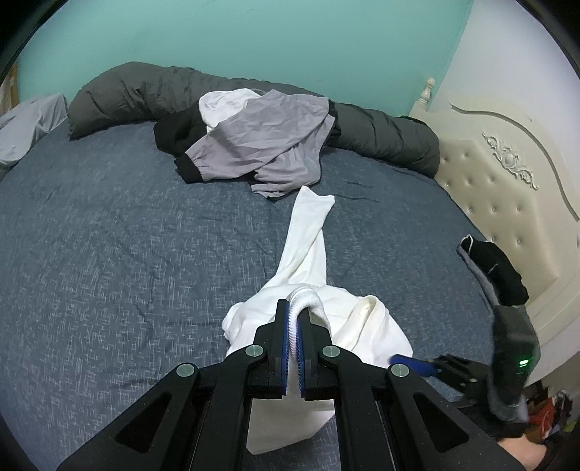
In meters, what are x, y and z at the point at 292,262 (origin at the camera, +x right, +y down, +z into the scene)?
(0.003, 0.028, 0.387)

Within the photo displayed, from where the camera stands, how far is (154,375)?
21.1 cm

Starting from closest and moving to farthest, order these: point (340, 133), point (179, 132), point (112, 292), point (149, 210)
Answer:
point (112, 292) → point (149, 210) → point (179, 132) → point (340, 133)

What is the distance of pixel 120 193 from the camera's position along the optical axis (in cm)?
37.6

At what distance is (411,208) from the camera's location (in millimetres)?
730

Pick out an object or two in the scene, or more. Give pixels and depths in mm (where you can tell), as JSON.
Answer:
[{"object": "long rolled dark grey quilt", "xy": [137, 90], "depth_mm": 498}, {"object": "dark blue woven cover", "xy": [108, 253], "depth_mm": 284}, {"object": "black garment", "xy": [496, 268]}]

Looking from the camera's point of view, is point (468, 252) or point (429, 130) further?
point (429, 130)

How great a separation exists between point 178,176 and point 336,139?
64.8cm

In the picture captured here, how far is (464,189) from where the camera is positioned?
851 mm

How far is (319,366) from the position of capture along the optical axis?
0.079 m

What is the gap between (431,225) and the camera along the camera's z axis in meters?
0.696

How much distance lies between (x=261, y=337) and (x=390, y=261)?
471 millimetres

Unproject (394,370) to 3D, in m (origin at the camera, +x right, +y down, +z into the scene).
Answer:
(0.039, 0.047, 0.069)

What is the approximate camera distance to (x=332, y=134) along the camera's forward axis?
29.80 inches

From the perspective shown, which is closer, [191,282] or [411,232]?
[191,282]

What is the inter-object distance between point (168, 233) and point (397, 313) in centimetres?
46.0

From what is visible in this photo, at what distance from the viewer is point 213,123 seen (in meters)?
0.544

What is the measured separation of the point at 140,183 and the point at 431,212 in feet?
3.192
